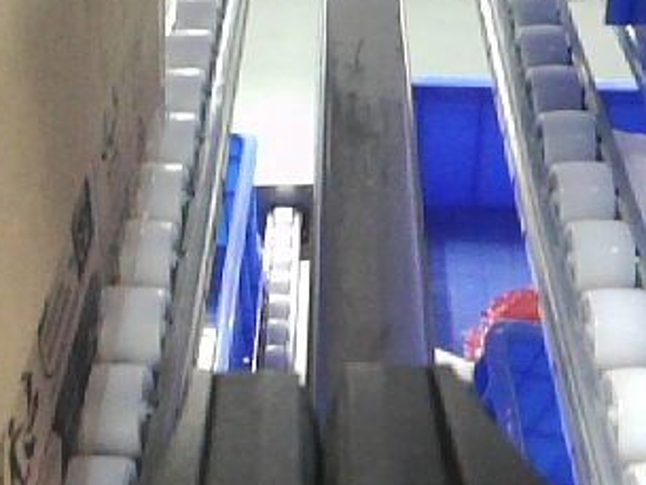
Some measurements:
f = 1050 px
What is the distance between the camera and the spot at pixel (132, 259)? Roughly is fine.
40 centimetres

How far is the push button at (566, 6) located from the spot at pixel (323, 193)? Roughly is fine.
Not in frame

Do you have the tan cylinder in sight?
No

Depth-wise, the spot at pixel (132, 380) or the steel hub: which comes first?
Not found

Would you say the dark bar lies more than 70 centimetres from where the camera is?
No

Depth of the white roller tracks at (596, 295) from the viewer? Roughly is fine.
37 centimetres

